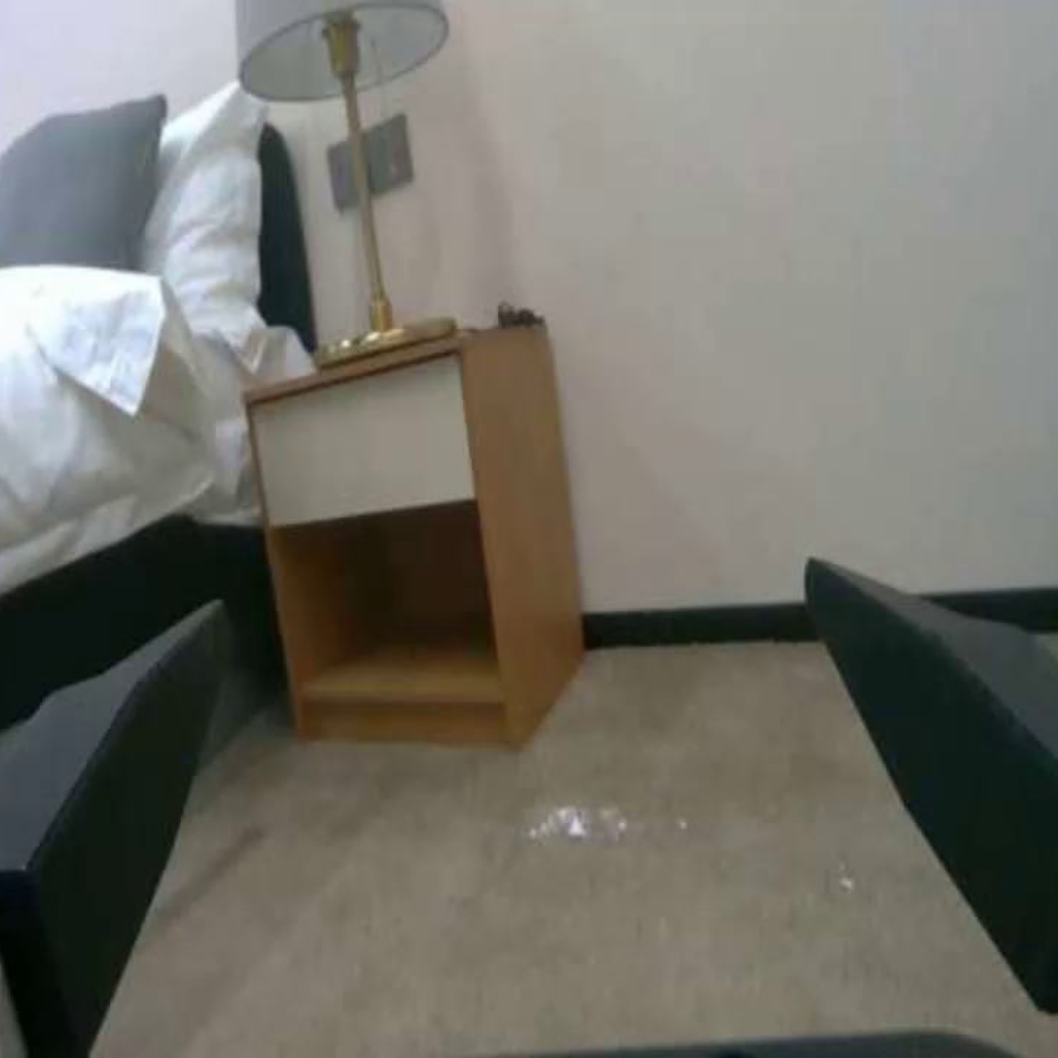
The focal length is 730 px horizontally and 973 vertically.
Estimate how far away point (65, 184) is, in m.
1.173
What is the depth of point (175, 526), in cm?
107.3
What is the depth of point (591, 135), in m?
1.149
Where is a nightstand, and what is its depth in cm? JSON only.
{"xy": [412, 465], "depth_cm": 100.0}
